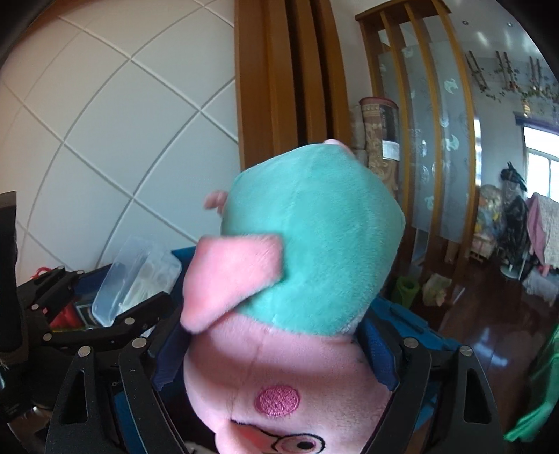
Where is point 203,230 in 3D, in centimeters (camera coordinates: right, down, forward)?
(-28.9, -3.0, 84.4)

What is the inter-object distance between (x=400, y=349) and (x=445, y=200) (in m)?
1.25

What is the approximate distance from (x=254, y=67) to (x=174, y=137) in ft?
1.33

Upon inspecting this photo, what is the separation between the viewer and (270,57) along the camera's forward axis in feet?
2.00

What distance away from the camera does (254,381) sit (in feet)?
0.24

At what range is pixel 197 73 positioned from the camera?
62.9 cm

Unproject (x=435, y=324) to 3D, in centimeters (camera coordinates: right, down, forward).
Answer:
(93.1, 50.5, 92.4)

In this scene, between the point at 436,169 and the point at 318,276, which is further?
the point at 436,169

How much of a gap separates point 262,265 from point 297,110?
0.85 metres

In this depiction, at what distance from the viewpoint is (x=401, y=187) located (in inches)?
42.24

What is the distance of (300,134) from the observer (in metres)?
0.78

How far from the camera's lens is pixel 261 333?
0.285ft

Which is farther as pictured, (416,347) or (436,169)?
(436,169)

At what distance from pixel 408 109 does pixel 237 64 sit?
0.98 m

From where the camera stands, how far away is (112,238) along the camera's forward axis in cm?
67.3

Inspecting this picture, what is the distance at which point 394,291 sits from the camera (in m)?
1.10

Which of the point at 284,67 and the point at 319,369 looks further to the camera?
the point at 284,67
